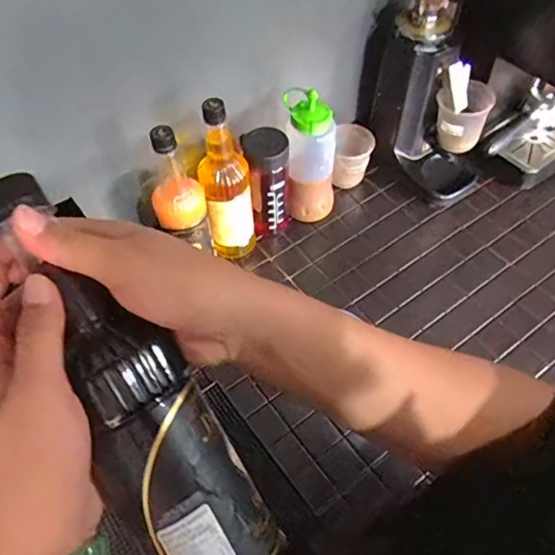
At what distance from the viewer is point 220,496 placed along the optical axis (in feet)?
0.853

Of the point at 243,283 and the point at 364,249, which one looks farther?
the point at 364,249

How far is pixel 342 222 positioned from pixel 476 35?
40.6 cm

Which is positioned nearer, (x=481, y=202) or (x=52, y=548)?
(x=52, y=548)

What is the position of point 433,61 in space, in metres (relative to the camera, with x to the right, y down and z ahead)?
(0.245, -0.340, 0.791)

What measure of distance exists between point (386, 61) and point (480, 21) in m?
0.192

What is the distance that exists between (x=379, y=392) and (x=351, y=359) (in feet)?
0.097

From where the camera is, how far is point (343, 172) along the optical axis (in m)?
0.928

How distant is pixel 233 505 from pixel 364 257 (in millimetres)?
645

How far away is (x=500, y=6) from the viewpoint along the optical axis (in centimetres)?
79.6

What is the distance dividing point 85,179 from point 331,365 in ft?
3.084

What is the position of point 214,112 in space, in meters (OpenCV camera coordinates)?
(-0.083, -0.218, 0.664)

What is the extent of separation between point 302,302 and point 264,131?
53.0 centimetres

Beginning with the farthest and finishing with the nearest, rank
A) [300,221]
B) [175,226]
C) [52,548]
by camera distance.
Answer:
[300,221] → [175,226] → [52,548]

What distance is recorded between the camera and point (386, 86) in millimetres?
842

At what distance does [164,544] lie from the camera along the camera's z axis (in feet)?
0.824

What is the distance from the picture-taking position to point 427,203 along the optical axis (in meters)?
0.910

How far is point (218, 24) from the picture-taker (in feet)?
2.755

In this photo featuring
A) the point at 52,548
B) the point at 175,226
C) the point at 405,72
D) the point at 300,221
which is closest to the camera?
the point at 52,548

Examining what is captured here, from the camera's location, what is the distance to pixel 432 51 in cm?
78.2

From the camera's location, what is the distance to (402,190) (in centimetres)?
93.2

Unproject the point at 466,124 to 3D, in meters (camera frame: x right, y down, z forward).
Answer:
(0.297, -0.241, 0.791)

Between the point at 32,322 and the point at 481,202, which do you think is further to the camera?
the point at 481,202
